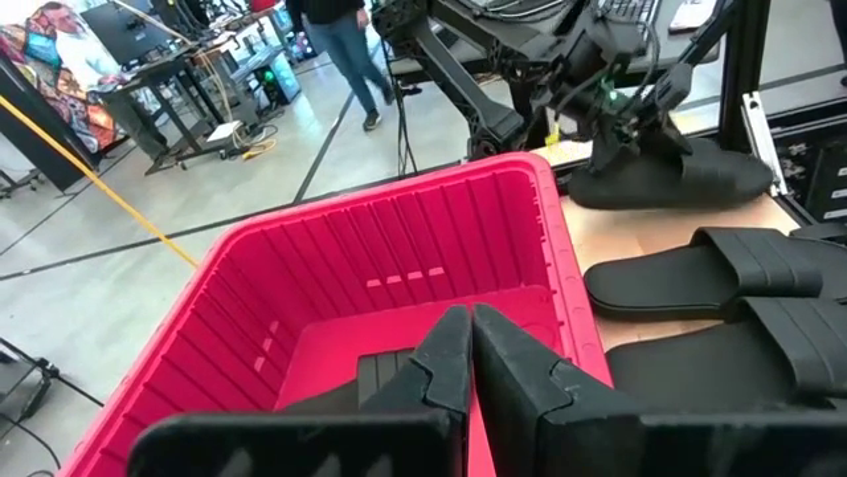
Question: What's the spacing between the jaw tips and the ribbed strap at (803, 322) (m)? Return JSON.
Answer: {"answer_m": 0.445}

